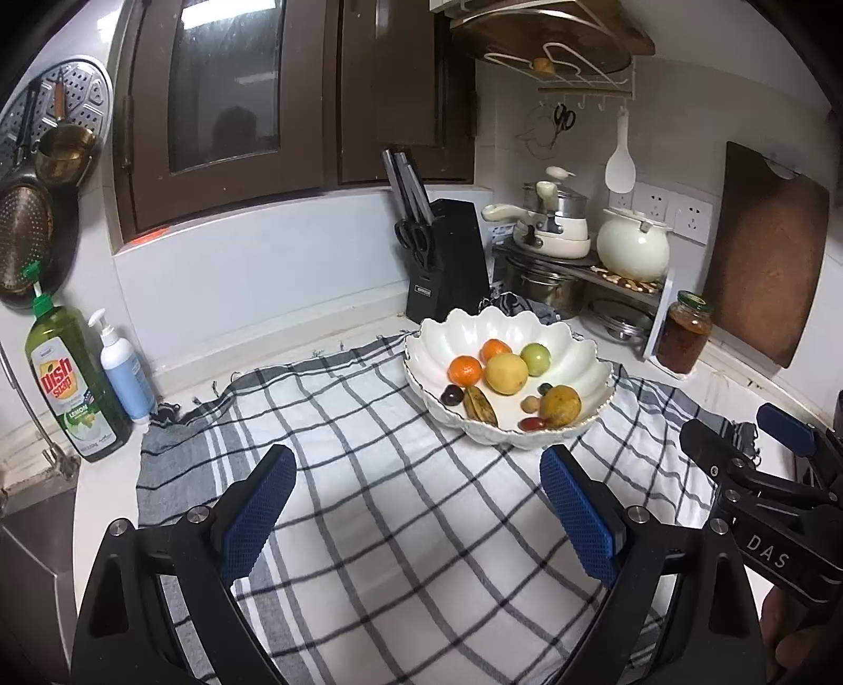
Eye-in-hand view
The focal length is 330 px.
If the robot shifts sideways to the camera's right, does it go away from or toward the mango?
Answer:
Toward
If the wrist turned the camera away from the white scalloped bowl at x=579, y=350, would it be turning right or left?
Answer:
Left
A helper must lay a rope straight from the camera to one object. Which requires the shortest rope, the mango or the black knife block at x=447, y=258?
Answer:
The mango
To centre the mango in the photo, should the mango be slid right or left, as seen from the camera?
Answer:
Left
